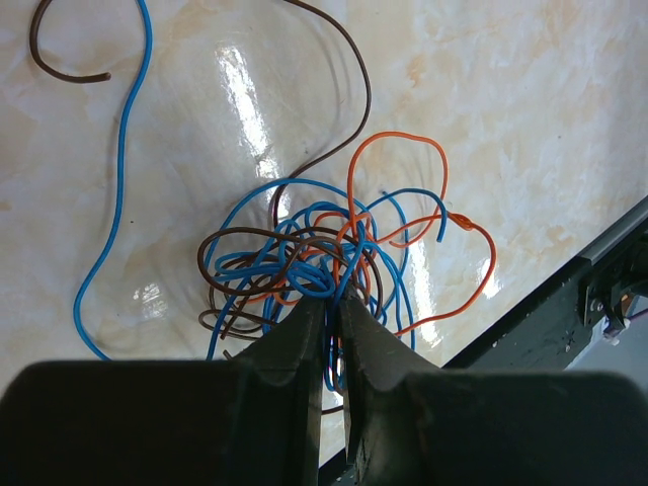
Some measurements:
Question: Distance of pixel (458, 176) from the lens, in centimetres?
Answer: 24.2

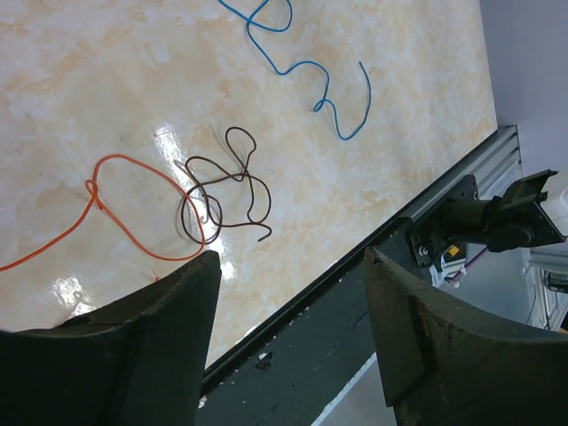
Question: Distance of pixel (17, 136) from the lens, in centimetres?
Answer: 20.8

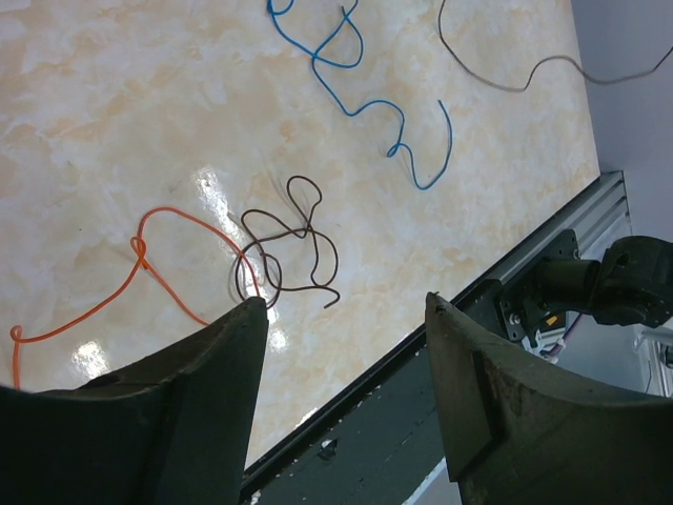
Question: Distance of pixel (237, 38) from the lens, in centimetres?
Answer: 27.9

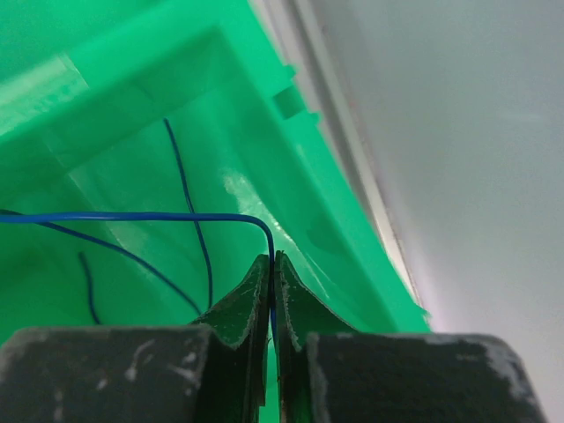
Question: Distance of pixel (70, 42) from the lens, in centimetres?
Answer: 15.2

